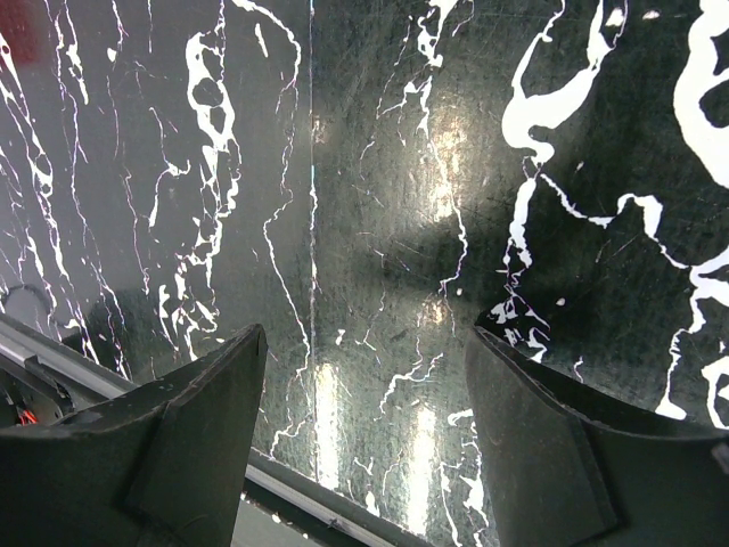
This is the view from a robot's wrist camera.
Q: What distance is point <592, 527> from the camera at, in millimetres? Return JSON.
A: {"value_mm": 68}
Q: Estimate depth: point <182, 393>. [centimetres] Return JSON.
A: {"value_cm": 8.9}
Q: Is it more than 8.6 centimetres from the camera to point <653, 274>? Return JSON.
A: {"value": true}
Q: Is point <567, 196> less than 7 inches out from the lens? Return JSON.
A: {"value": true}
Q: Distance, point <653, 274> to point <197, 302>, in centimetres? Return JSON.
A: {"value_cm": 19.7}
